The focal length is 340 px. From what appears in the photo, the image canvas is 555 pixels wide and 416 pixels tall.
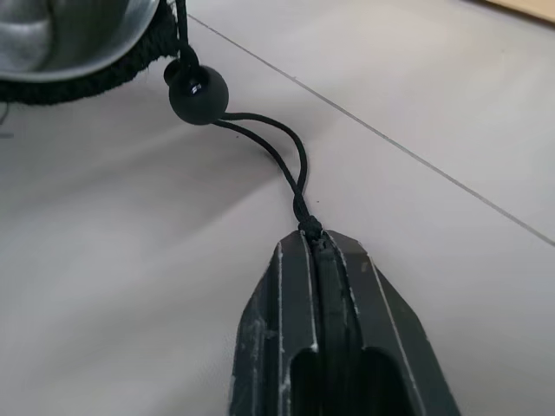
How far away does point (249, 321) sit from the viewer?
64 millimetres

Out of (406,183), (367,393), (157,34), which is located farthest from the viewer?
(406,183)

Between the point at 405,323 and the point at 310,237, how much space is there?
0.113ft

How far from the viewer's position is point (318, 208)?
116 millimetres

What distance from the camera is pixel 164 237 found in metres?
0.11

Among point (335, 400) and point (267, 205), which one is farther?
point (267, 205)

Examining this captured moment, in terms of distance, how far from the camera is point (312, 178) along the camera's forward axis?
0.408ft

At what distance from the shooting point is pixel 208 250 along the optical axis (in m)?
0.10

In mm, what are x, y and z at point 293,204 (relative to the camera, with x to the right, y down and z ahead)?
(6, -1, 117)

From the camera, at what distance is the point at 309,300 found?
0.07 meters

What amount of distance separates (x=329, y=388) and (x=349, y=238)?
0.04m

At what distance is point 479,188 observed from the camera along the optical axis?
12.5cm

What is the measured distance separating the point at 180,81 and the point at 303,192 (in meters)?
0.05

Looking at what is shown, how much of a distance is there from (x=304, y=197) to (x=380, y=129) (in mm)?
51

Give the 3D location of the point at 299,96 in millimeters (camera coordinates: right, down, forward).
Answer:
(11, -51, 157)

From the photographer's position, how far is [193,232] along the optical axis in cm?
10.9

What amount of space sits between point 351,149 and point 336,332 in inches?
3.48

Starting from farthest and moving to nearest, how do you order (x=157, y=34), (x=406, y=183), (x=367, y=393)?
(x=406, y=183) > (x=157, y=34) > (x=367, y=393)

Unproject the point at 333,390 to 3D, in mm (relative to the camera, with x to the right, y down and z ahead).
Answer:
(10, 32, 60)

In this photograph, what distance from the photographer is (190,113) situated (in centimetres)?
10.5

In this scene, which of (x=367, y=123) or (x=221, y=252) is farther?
(x=367, y=123)

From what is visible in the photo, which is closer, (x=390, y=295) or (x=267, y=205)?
(x=390, y=295)
